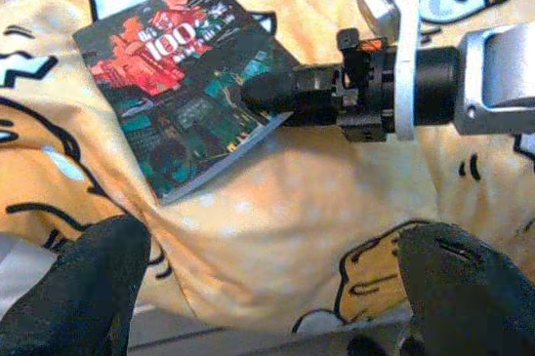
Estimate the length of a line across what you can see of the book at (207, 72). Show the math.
Physical size ≈ 14.6 cm
Edge pixels: (118, 120), (274, 38)
Apparent size = sqrt((274 - 118)^2 + (120 - 38)^2) = 176 px
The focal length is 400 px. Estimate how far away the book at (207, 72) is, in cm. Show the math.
Distance = focal length * physical size / apparent size = 400 * 14.6 / 176 = 33.2 cm
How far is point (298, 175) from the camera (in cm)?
31.4
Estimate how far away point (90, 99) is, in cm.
29.6
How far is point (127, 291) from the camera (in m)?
0.08
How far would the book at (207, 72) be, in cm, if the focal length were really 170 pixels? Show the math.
Distance = focal length * physical size / apparent size = 170 * 14.6 / 176 = 14.1 cm
